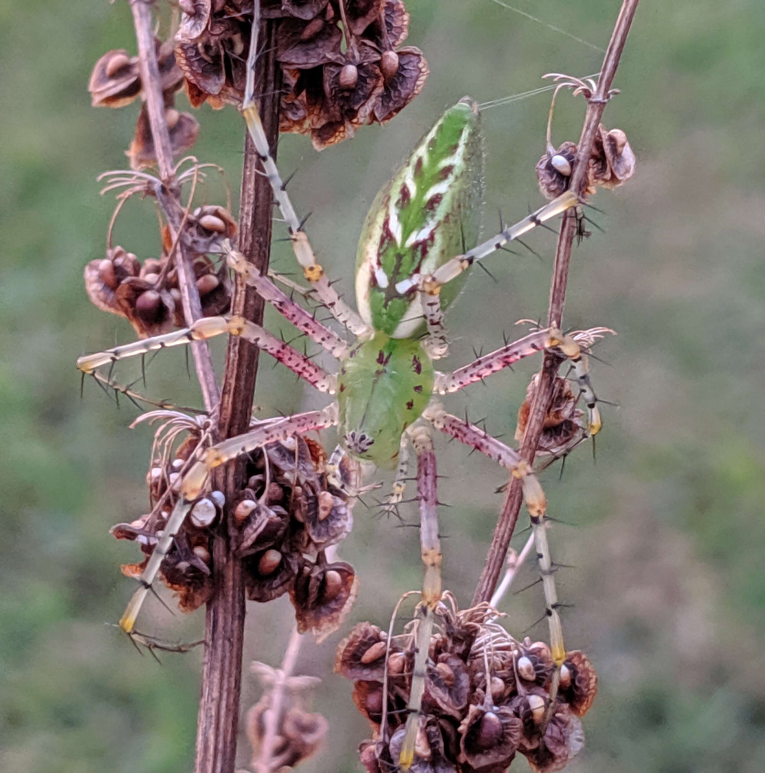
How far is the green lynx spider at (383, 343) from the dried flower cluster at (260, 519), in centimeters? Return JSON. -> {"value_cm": 1.7}
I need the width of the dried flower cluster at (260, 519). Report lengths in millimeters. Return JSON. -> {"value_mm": 12}
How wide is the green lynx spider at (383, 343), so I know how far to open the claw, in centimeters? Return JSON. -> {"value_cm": 2.9}
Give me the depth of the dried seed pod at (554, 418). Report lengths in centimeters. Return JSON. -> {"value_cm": 6.8}
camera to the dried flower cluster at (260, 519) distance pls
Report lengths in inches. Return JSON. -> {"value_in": 2.4}
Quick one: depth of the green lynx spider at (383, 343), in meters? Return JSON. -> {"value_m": 0.075}
